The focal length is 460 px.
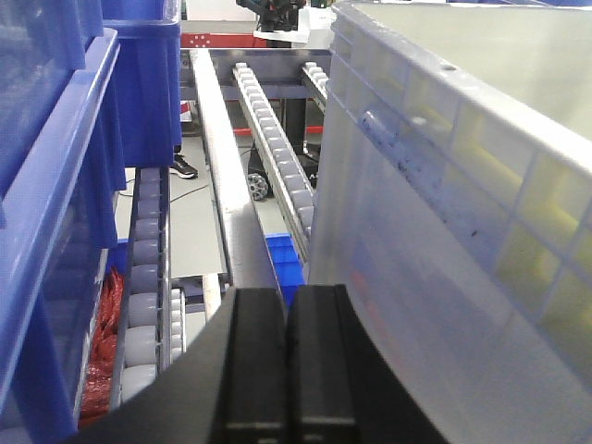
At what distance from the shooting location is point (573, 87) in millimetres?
384

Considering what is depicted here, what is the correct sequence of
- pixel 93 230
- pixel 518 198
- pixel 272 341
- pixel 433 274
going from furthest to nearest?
pixel 93 230 > pixel 433 274 > pixel 518 198 > pixel 272 341

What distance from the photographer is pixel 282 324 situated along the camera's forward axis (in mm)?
100

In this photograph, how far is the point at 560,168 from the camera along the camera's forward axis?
0.122 m

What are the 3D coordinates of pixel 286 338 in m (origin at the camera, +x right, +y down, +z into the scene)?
(0.000, 0.028, 0.096)

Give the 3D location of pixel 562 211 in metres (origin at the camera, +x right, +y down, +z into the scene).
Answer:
(0.075, 0.002, 0.124)

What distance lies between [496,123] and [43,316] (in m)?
0.193

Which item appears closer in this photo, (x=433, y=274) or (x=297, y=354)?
(x=297, y=354)

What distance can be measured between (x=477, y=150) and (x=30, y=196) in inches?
6.60

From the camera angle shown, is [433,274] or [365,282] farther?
[365,282]

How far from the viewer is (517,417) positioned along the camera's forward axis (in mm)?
158

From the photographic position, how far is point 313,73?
2.930ft

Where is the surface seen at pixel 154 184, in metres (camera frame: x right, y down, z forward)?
(-0.159, -0.021, 0.550)

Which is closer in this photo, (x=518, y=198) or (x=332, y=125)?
(x=518, y=198)

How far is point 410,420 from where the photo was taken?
6.9 centimetres

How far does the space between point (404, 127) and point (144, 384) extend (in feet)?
0.878

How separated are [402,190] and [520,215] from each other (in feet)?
0.273

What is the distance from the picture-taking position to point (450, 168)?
16.7 cm

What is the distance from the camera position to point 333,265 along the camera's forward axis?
351 mm

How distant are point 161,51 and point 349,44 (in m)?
0.288

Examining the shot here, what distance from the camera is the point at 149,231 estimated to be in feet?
1.565

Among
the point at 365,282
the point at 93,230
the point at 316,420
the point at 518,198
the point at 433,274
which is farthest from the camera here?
the point at 93,230

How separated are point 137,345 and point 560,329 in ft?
1.014
